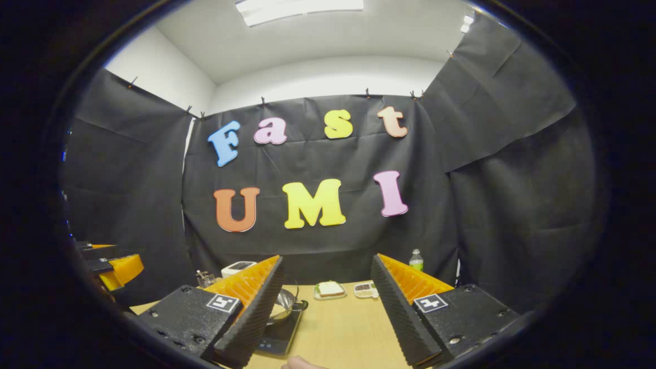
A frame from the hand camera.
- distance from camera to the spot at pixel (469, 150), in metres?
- Maybe 0.785 metres.
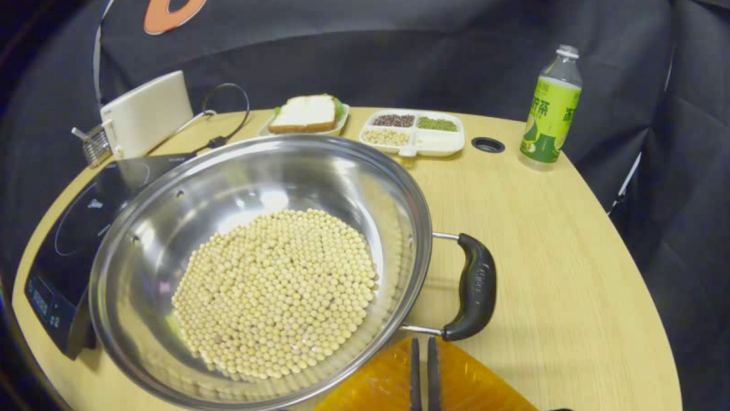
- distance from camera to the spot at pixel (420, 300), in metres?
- Maybe 0.215 metres.
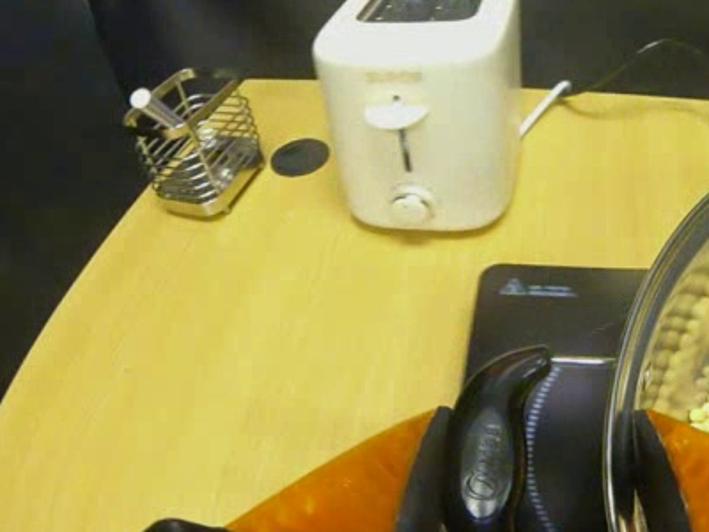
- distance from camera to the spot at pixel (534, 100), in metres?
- Maybe 0.540 metres.
